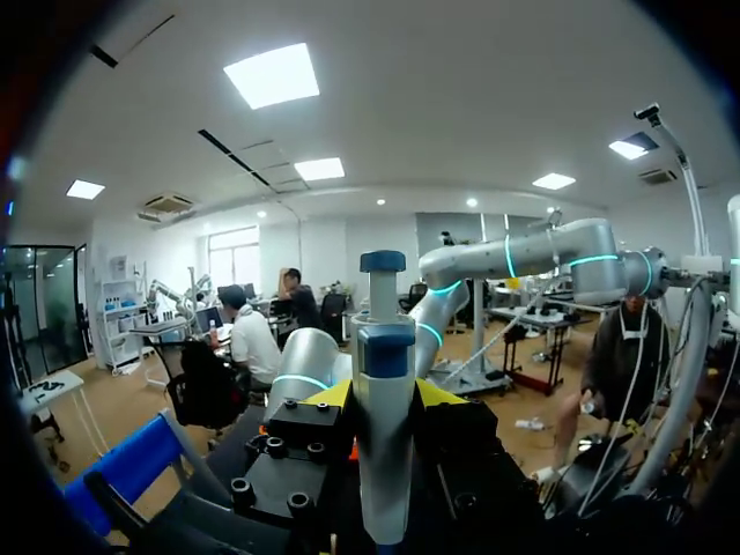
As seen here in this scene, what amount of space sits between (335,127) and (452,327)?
158.05 inches

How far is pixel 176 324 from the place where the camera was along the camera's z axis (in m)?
2.341

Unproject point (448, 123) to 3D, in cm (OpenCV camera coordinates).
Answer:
(65.4, -164.0, 195.4)

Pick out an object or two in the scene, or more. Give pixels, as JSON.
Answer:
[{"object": "pipette", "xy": [382, 394]}]

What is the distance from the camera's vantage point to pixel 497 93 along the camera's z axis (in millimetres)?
1357

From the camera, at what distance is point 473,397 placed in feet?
6.854

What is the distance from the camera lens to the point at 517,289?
14.025ft

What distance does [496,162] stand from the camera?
109.30 inches

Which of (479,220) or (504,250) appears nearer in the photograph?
(504,250)

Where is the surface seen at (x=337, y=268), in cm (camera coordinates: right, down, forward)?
(-95.1, -43.7, 517.9)

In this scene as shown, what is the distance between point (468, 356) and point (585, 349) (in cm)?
186.3

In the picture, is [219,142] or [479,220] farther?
[479,220]

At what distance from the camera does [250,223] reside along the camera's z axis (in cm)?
482.4

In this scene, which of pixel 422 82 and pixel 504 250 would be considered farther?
pixel 422 82

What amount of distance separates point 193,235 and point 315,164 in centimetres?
434.8

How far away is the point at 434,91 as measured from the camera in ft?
4.832

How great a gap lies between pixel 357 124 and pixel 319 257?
3489mm

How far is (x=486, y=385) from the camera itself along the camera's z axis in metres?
2.087
